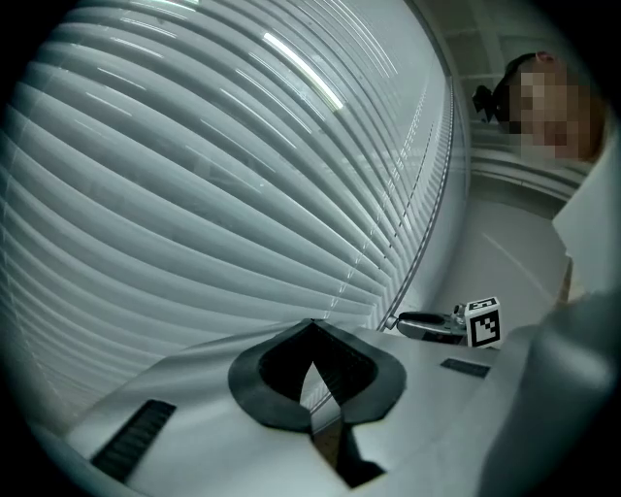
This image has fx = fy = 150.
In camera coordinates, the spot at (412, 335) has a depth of 21.8 centimeters.
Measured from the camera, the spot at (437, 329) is 18.5 centimeters away.
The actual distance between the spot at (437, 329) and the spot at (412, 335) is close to 4.8 centimeters.
